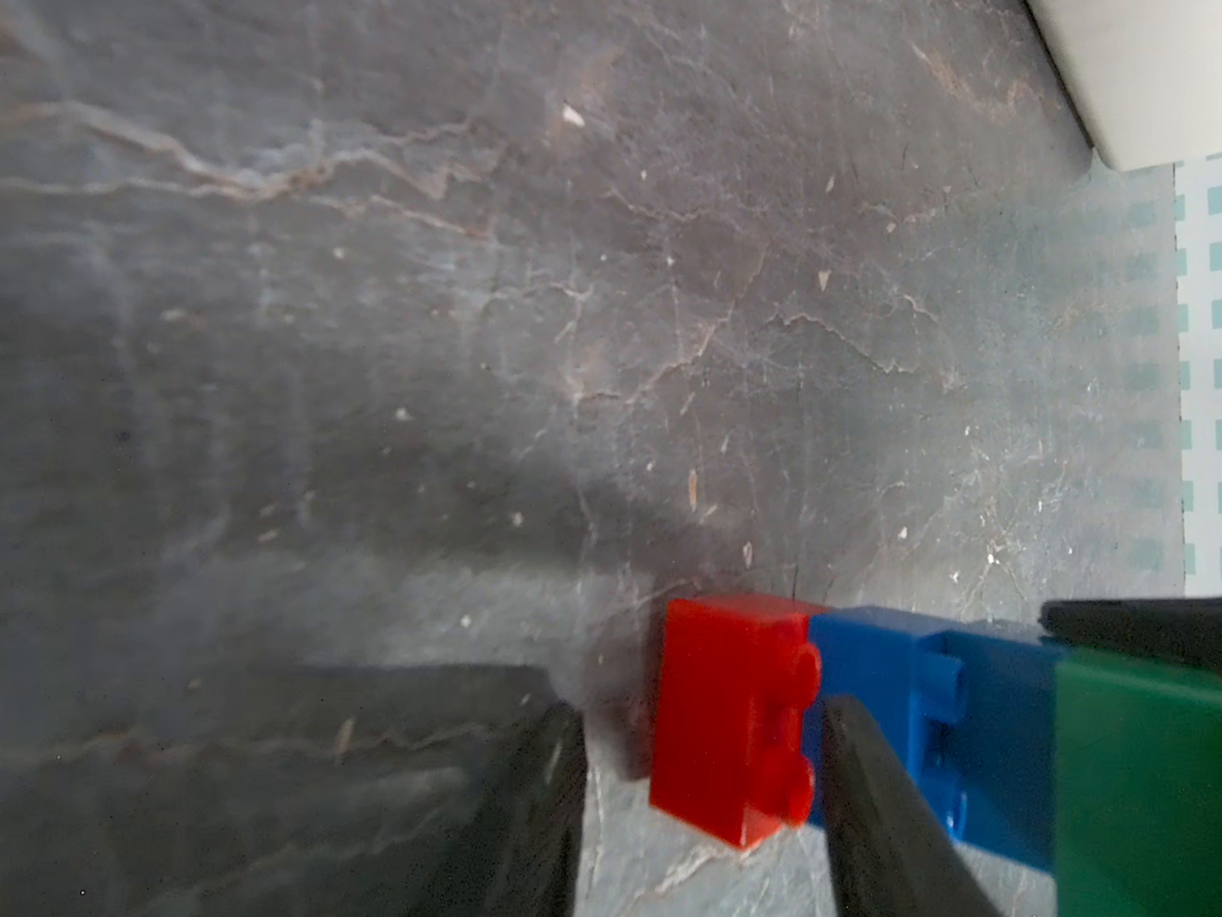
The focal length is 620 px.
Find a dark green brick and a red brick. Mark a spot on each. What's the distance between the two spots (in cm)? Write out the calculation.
Dark green brick: at (1145, 800), depth ~ 8.1 cm
Red brick: at (733, 714), depth ~ 9.9 cm
Offset across the image ~ 5.3 cm
Depth offset = 9.9 - 8.1 = 1.8 cm
Straight-line distance = sqrt(offset across the image**2 + depth offset**2) = sqrt(5.3**2 + 1.8**2) = 5.6 cm
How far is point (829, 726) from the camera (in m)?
0.09
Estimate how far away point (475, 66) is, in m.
0.09
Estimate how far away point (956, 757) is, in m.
0.10
